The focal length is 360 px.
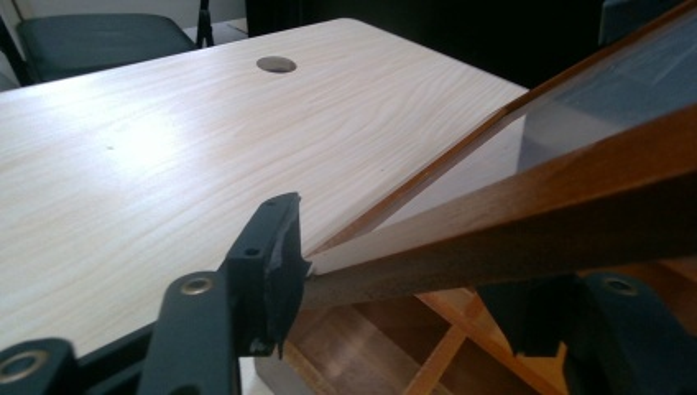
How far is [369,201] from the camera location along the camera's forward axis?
0.947ft

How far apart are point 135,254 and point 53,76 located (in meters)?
0.774

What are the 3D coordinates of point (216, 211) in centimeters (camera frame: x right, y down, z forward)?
(-9.6, 1.0, 25.7)

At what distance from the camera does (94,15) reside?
3.193ft

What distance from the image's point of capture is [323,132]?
13.87 inches

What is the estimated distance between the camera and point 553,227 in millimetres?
48

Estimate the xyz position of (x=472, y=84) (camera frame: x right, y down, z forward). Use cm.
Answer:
(17.2, -15.7, 49.5)

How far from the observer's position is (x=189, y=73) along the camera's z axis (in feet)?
1.317

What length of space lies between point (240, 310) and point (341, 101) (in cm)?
35.4

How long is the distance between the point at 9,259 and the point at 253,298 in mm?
222

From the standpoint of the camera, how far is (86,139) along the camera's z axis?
293 mm

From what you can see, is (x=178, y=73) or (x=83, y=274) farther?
(x=178, y=73)

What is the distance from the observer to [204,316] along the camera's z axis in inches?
2.35

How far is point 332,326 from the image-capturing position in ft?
0.667

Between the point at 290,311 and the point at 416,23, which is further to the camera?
the point at 416,23

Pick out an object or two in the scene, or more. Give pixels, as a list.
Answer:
- wooden lid [512,204]

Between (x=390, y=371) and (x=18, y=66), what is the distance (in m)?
1.004
